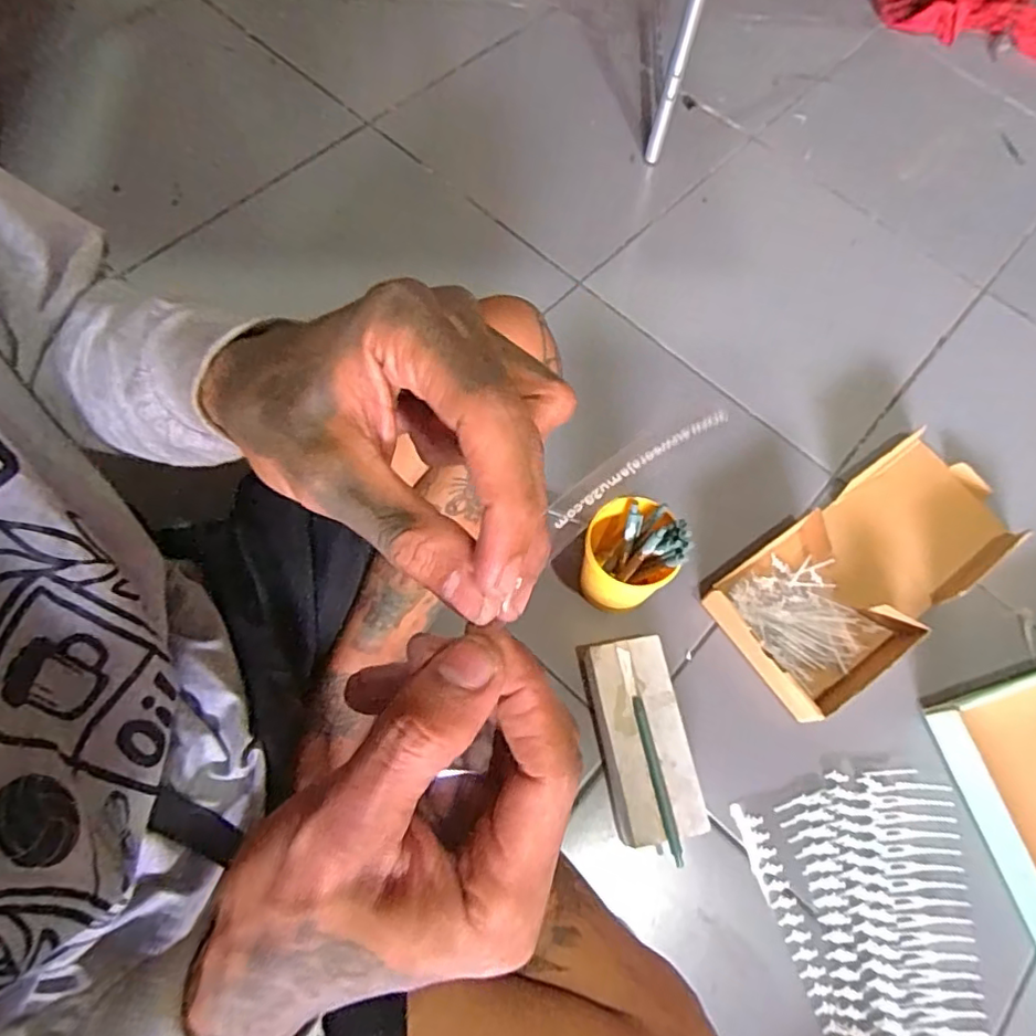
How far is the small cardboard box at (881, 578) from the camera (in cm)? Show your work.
Endpoints: (748, 665), (981, 478)
Real size ≈ 32.9 cm
Size in the image = √((981 − 748)² + (665 − 478)²) = 299 px
Focal length ≈ 650 px
Depth = focal length × real size ÷ size in the image = 650 × 32.9 ÷ 299 = 71.5 cm
